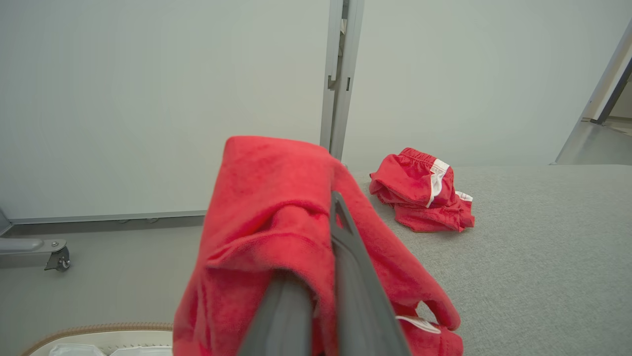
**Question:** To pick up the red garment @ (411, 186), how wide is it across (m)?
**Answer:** Maybe 0.142 metres.

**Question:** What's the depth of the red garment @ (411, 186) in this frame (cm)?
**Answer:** Roughly 34.3 centimetres.

